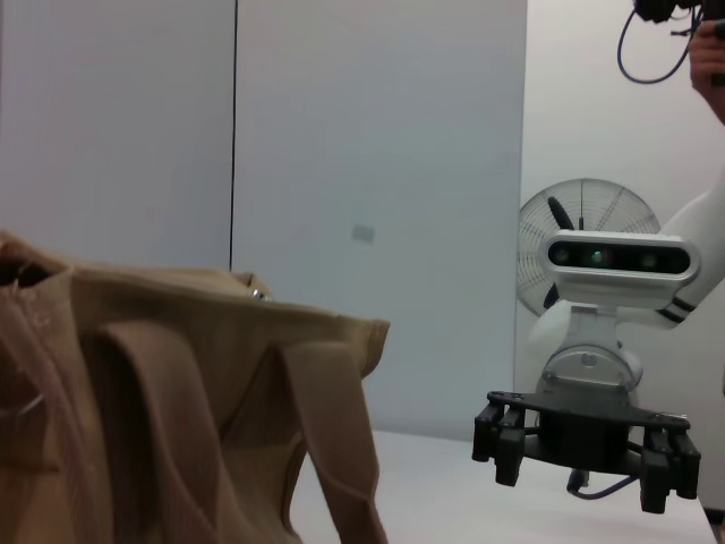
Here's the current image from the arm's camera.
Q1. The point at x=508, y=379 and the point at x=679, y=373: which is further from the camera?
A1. The point at x=679, y=373, it's more distant.

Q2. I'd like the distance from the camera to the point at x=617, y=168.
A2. Depth: 248 centimetres.

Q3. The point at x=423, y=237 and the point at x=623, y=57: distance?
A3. 194 centimetres

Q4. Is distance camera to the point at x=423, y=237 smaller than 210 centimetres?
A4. Yes

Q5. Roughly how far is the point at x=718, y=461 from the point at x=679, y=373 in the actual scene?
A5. That's roughly 32 centimetres.

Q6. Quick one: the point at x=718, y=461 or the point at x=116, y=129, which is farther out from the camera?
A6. The farther one is the point at x=718, y=461.

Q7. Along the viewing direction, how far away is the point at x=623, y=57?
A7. The camera is 248 centimetres from the point at x=623, y=57.

